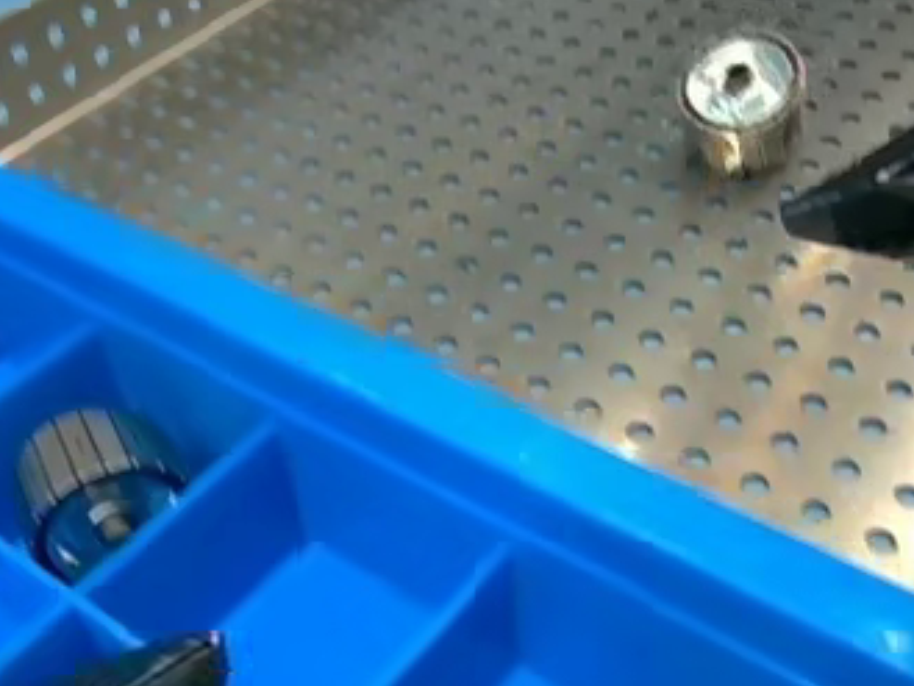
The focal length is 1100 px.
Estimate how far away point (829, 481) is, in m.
0.271
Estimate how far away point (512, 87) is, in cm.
39.5
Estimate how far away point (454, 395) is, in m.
0.179
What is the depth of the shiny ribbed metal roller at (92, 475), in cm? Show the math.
Actual size ~ 3.0 cm
Opposite edges: (31, 526), (151, 428)
Size in pixels = sqrt((151 - 31)**2 + (526 - 428)**2) = 155 px
Distance = focal length * actual size / size in pixels = 1100 * 3.0 / 155 = 21.3 cm
